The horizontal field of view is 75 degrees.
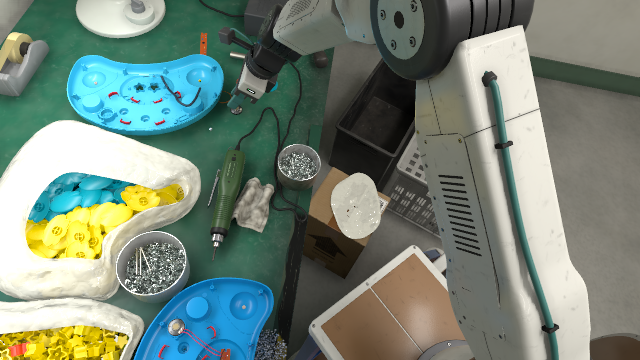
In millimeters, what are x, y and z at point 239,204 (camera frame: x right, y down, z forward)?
(-157, 48, 821)

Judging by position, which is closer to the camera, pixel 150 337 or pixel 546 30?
pixel 150 337

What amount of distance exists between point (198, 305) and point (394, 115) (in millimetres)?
1506

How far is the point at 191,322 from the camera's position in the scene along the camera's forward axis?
70.6cm

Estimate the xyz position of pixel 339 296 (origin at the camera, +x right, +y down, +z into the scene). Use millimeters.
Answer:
(71, 426, 1536)

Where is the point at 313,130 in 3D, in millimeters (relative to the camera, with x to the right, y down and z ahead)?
(-15, -113, 961)

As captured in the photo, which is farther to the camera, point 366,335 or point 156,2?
point 156,2

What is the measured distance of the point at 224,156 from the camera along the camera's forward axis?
2.937 ft

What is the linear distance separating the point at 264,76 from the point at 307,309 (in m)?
0.950

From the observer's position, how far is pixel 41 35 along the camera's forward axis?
99.4 centimetres

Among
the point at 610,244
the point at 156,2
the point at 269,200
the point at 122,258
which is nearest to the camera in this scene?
the point at 122,258

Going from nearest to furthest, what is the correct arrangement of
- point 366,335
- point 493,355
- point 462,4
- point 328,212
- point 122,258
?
1. point 462,4
2. point 493,355
3. point 366,335
4. point 122,258
5. point 328,212

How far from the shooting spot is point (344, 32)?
52.8 cm

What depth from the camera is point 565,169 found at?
1.983m

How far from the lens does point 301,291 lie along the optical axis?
5.009ft

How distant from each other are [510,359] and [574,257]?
63.86 inches

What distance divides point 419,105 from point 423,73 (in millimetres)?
45

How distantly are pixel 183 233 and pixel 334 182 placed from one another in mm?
665

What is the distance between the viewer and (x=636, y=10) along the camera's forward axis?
6.229 feet

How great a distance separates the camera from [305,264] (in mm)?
1580

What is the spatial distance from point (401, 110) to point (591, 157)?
3.133 feet

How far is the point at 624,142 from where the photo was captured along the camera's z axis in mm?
2123

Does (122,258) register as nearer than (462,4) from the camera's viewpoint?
No
